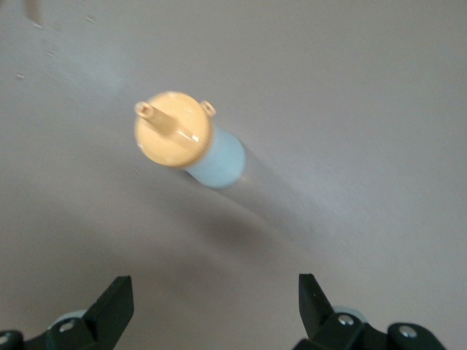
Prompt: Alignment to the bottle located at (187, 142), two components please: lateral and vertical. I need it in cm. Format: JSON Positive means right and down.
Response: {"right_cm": -2.2, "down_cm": -7.9}

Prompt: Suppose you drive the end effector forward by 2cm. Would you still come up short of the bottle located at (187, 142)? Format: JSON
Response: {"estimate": true}

